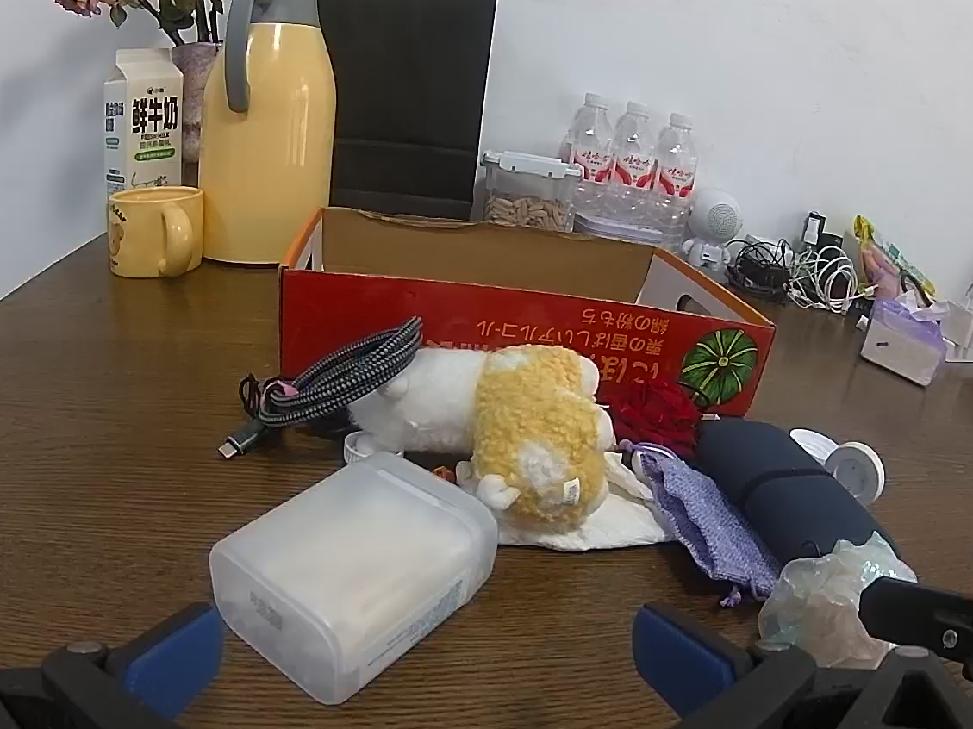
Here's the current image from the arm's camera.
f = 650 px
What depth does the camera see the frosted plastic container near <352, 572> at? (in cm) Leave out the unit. 19.5
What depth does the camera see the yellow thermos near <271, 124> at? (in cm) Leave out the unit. 54.4
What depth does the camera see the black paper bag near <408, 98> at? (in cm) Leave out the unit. 66.5
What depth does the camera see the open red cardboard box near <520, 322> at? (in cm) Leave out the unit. 37.6
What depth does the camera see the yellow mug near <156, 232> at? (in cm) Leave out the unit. 53.0
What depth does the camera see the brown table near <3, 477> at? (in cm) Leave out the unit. 27.2
